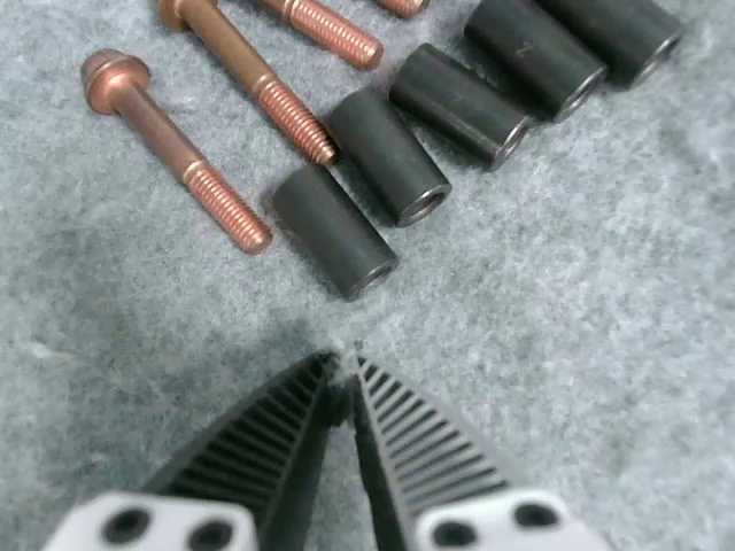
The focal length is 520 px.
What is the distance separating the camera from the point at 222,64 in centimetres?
15.0

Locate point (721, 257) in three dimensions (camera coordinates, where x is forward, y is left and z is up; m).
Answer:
(0.123, -0.084, 0.004)

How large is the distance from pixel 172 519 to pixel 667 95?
0.139m

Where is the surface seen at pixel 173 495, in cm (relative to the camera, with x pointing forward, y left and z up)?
(8.1, 3.0, -3.4)

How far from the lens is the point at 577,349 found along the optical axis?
12.8cm

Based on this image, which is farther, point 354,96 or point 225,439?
point 354,96

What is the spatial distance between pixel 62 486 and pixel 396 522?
117mm

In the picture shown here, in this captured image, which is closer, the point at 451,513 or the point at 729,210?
the point at 451,513

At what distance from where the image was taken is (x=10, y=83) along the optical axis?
0.534 feet

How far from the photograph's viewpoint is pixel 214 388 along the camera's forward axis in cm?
14.2

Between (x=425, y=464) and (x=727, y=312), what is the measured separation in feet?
0.279

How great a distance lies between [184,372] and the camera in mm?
144

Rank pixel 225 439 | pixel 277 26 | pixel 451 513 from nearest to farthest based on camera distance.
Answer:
1. pixel 451 513
2. pixel 225 439
3. pixel 277 26

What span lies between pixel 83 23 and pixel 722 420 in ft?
0.679

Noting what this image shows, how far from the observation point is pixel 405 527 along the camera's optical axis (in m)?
0.074

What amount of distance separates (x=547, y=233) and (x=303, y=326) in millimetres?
68

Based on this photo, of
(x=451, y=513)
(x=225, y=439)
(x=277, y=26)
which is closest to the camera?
(x=451, y=513)

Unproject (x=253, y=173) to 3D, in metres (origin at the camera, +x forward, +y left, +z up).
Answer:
(0.146, 0.032, 0.029)

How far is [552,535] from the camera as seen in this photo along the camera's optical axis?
7.0 centimetres

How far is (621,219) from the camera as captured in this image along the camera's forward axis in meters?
0.128

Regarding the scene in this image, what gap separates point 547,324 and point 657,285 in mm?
27

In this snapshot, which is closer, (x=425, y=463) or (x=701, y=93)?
(x=425, y=463)

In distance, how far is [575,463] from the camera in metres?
0.125
